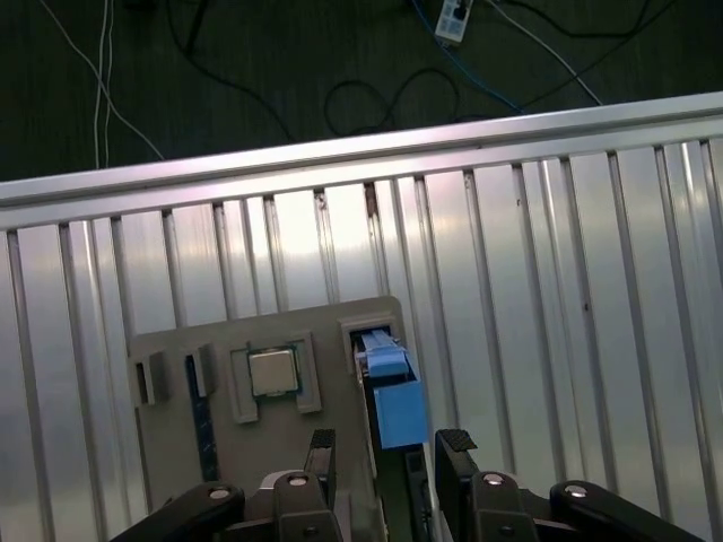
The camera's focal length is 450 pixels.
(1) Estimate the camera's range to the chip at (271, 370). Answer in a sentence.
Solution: The distance from the camera to the chip at (271, 370) is 32.7 cm.
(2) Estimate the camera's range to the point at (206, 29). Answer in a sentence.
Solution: The distance from the camera to the point at (206, 29) is 119.4 cm.
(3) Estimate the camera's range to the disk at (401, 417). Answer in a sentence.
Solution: The distance from the camera to the disk at (401, 417) is 19.1 cm.
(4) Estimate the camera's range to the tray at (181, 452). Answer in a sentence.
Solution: The distance from the camera to the tray at (181, 452) is 33.5 cm.
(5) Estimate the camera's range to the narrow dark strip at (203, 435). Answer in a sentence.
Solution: The distance from the camera to the narrow dark strip at (203, 435) is 32.2 cm.
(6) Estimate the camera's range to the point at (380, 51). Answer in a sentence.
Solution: The distance from the camera to the point at (380, 51) is 120.8 cm.
